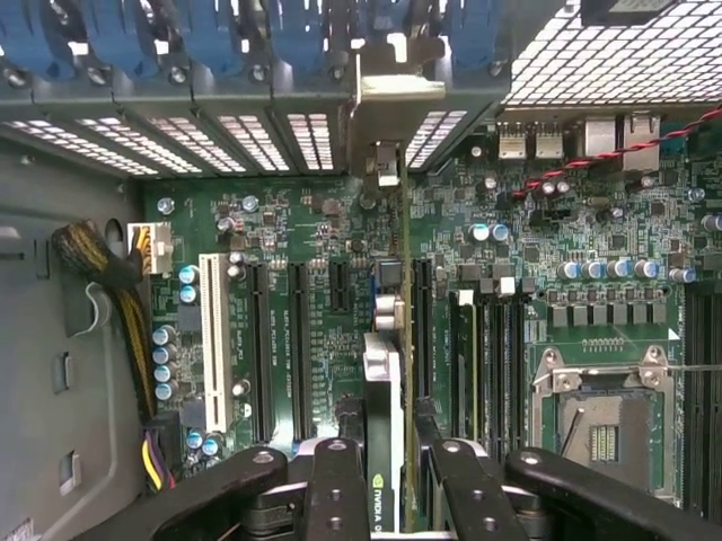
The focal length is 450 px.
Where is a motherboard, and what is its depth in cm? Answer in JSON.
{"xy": [553, 293], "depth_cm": 22.6}
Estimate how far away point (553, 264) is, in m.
0.227
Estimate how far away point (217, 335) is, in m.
0.211
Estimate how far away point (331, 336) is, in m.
0.225
